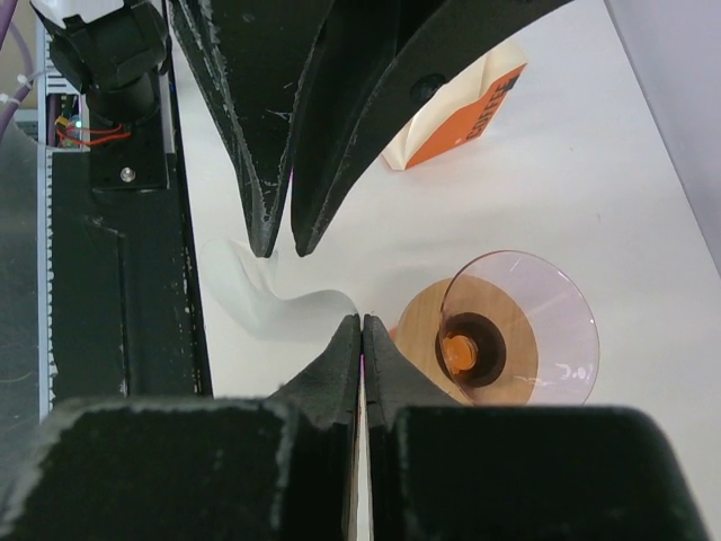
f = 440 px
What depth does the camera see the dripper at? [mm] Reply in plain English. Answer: Looks like 316 mm.
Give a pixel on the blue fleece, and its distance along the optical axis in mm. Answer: There isn't a blue fleece in this view.
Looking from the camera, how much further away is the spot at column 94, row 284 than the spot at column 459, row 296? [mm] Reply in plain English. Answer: It's 67 mm farther away.
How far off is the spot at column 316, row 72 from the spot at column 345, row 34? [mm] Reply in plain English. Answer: About 16 mm.
